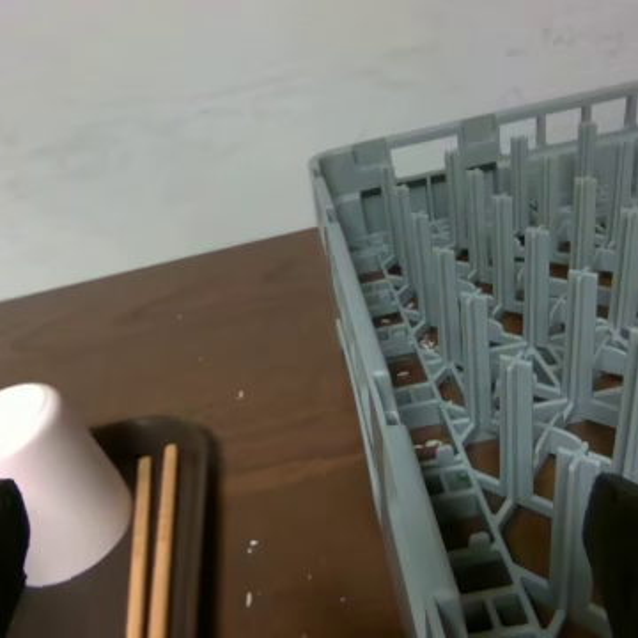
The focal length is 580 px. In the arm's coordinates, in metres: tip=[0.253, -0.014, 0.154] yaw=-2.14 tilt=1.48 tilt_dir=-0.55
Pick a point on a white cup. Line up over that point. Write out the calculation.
White cup: at (20, 440)
Where the gripper would land: below the image
Gap right in the image ≈ -0.148 m
Gap up in the image ≈ 0.137 m
Image right, in the arm's axes = (cos(yaw), sin(yaw)) = (cos(-2.14), sin(-2.14)) = (-0.539, -0.842)
Image up, in the arm's axes = (-sin(yaw), cos(yaw)) = (0.842, -0.539)
Move = gap right * image right + gap up * image up = -0.148 * (-0.539, -0.842) + 0.137 * (0.842, -0.539) = (0.195, 0.051) m
Target = tip + move = (0.253, -0.014) + (0.195, 0.051) = (0.448, 0.037) m
Distance to move = sqrt(0.195^2 + 0.051^2) = 0.202 m
Lined up before moving (within 0.02 m)? 0.202 >= 0.02, so no
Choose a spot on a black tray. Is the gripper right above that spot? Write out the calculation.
Black tray: at (75, 608)
Where the gripper would land: below the image
Gap right in the image ≈ -0.145 m
Gap up in the image ≈ 0.104 m
Image right, in the arm's axes = (cos(yaw), sin(yaw)) = (cos(-2.14), sin(-2.14)) = (-0.539, -0.842)
Image up, in the arm's axes = (-sin(yaw), cos(yaw)) = (0.842, -0.539)
Move = gap right * image right + gap up * image up = -0.145 * (-0.539, -0.842) + 0.104 * (0.842, -0.539) = (0.166, 0.066) m
Target = tip + move = (0.253, -0.014) + (0.166, 0.066) = (0.419, 0.052) m
Distance to move = sqrt(0.166^2 + 0.066^2) = 0.179 m
Lined up (within 0.02 m)? 0.179 >= 0.02, so no
